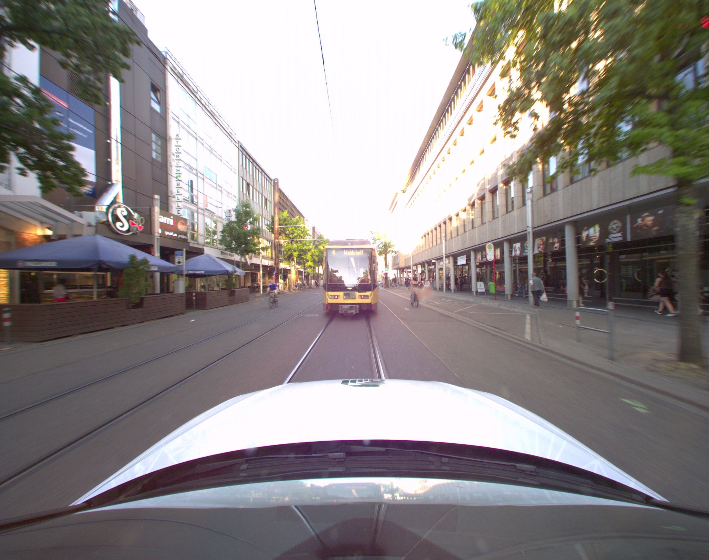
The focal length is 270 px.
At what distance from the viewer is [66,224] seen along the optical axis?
1109 cm

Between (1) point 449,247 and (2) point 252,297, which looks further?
(1) point 449,247

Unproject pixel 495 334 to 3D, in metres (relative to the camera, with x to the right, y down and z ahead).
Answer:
(3.97, 1.60, 7.76)

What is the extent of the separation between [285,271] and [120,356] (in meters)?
39.6

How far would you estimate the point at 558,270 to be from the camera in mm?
17019

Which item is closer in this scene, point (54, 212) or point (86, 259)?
point (86, 259)

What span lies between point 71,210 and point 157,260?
5278mm

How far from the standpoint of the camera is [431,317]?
11.1 m

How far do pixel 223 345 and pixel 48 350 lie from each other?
396 centimetres

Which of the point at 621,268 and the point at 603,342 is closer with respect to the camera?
the point at 603,342

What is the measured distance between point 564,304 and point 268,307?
16.0 meters

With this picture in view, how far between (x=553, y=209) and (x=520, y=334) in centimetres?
824

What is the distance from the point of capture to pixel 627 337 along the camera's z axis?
21.3 ft

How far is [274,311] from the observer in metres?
14.3

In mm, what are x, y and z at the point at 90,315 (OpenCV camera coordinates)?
(-8340, 1134, 8226)

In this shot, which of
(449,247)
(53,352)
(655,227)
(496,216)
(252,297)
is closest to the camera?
(53,352)

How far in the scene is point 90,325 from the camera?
825 cm

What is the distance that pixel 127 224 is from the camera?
12635 millimetres

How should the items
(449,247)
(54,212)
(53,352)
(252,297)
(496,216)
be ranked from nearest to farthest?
(53,352)
(54,212)
(496,216)
(252,297)
(449,247)

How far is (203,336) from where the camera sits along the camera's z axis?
25.5 ft

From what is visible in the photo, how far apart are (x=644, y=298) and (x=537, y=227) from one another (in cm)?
531

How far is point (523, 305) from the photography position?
1326 centimetres

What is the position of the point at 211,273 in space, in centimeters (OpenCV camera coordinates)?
(-922, -28, 1656)
